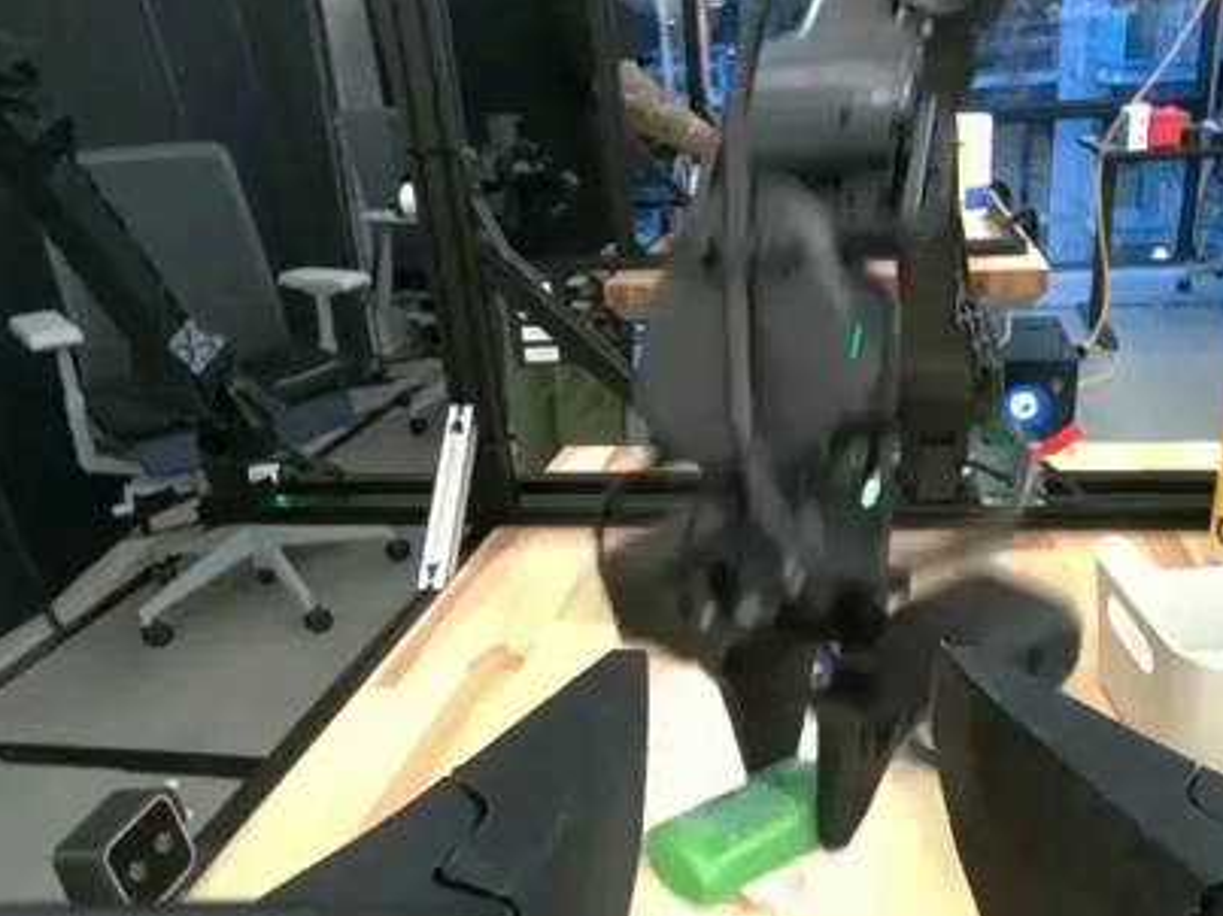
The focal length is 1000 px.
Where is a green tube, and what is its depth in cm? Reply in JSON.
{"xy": [738, 838], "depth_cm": 35.3}
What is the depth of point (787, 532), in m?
0.300
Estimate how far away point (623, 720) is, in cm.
8.7
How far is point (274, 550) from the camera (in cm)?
247.7
